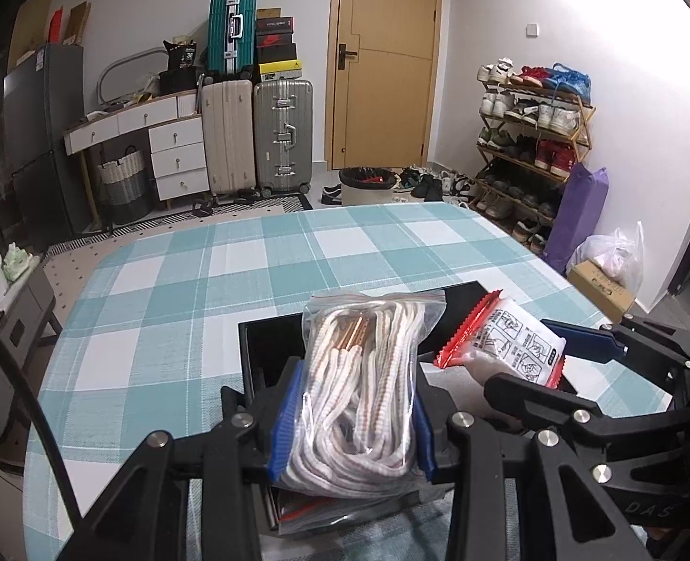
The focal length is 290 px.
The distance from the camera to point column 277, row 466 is 6.7 centimetres.
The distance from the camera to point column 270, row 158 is 161.9 centimetres.
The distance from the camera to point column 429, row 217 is 49.4 centimetres.
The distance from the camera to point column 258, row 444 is 7.1 centimetres.
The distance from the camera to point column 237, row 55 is 121.6 centimetres.
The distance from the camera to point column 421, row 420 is 8.0 centimetres.
